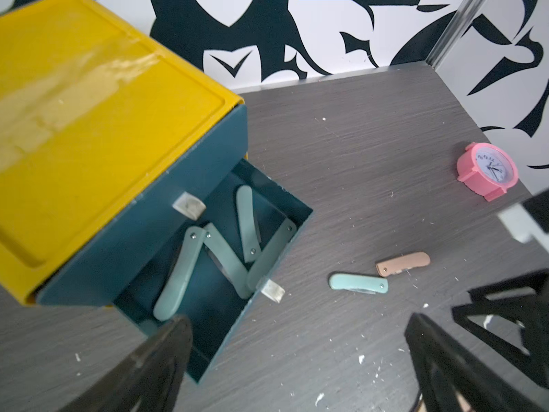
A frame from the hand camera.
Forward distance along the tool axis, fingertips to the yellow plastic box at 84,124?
Roughly 108 millimeters
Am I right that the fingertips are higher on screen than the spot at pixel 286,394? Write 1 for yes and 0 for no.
1
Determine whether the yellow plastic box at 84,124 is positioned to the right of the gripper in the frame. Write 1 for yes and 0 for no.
0
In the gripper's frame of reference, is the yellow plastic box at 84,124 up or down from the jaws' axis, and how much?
Up by 58 millimeters
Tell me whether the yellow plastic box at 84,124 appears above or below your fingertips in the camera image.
Above
